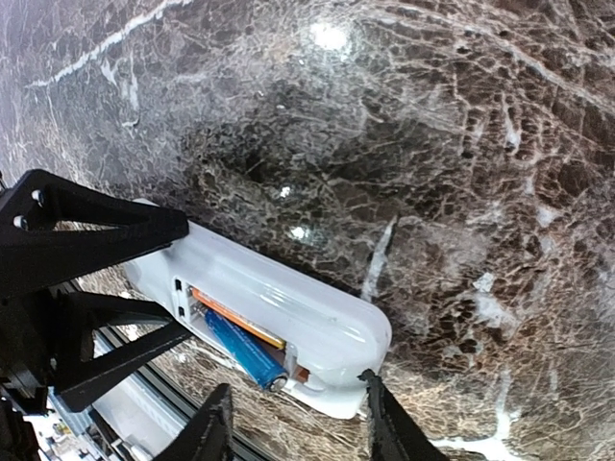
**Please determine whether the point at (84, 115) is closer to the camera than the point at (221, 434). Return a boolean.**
false

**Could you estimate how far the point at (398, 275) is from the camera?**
3.6 in

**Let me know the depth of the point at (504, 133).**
2.5 in

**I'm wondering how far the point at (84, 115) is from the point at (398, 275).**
7.6 in

